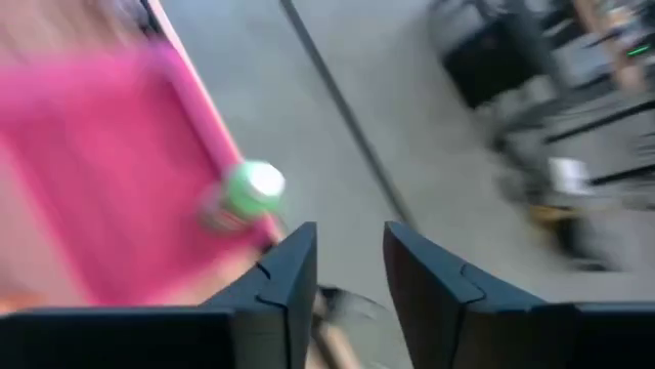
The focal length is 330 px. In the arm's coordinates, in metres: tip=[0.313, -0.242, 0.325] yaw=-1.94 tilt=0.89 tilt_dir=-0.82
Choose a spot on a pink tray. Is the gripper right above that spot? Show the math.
Pink tray: at (119, 148)
Going straight down, the gripper lands at: (196, 302)
Error right in the picture ≈ -0.113 m
Error up in the picture ≈ 0.163 m
Picture right, in the arm's axes = (cos(yaw), sin(yaw)) = (cos(-1.94), sin(-1.94)) = (-0.361, -0.933)
Picture up, in the arm's axes = (-sin(yaw), cos(yaw)) = (0.933, -0.361)
Move = error right × picture right + error up × picture up = -0.113 × (-0.361, -0.933) + 0.163 × (0.933, -0.361) = (0.193, 0.047) m
Target = tip + move = (0.313, -0.242) + (0.193, 0.047) = (0.506, -0.195) m
Distance to move = √(0.193² + 0.047²) = 0.199 m
Lined up (within 0.02 m)? 0.199 ≥ 0.02, so no
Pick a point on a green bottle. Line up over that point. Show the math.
Green bottle: at (247, 198)
Going straight down, the gripper lands at: (196, 302)
Error right in the picture ≈ 0.010 m
Error up in the picture ≈ 0.081 m
Picture right, in the arm's axes = (cos(yaw), sin(yaw)) = (cos(-1.94), sin(-1.94)) = (-0.361, -0.933)
Picture up, in the arm's axes = (-sin(yaw), cos(yaw)) = (0.933, -0.361)
Move = error right × picture right + error up × picture up = 0.010 × (-0.361, -0.933) + 0.081 × (0.933, -0.361) = (0.072, -0.039) m
Target = tip + move = (0.313, -0.242) + (0.072, -0.039) = (0.385, -0.281) m
Distance to move = √(0.072² + (-0.039)²) = 0.082 m
Already lined up (within 0.02 m)? 0.082 ≥ 0.02, so no
